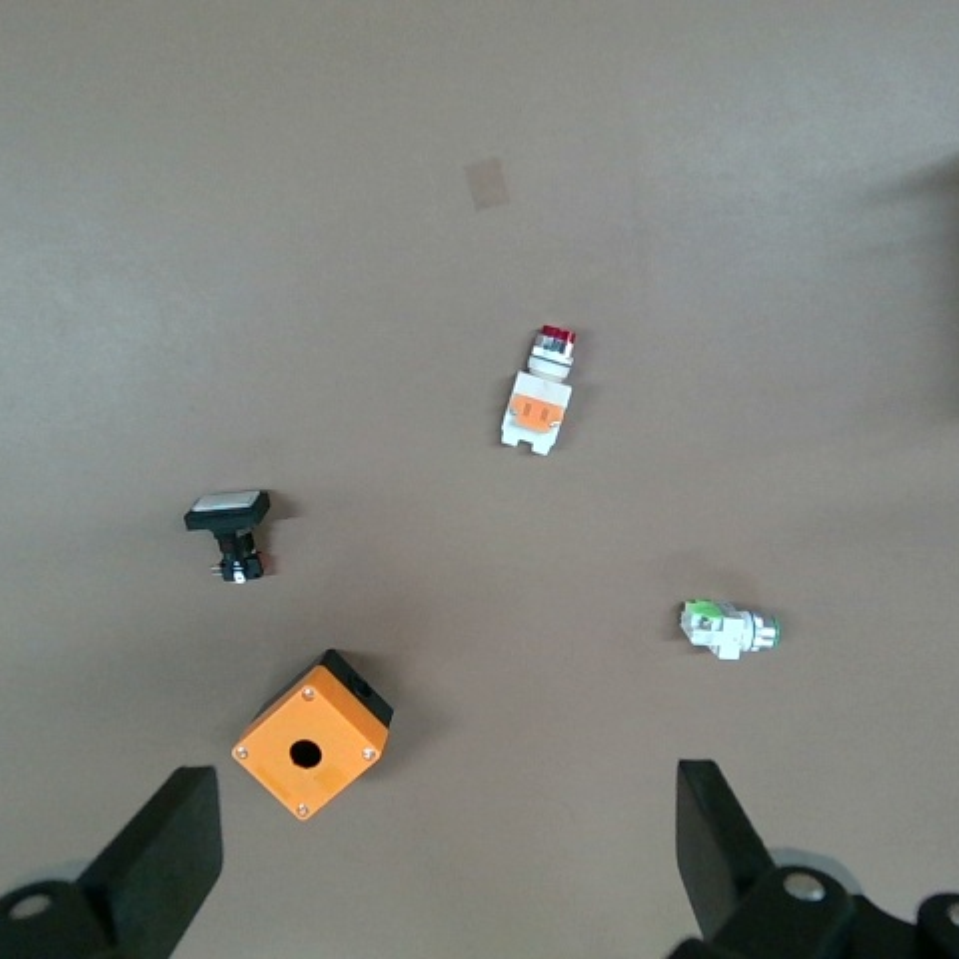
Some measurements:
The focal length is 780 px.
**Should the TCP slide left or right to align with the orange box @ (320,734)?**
left

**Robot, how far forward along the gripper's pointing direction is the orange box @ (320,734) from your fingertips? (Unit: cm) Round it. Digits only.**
34

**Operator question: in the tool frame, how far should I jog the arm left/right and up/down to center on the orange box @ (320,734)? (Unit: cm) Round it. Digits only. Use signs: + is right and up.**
-11, -13

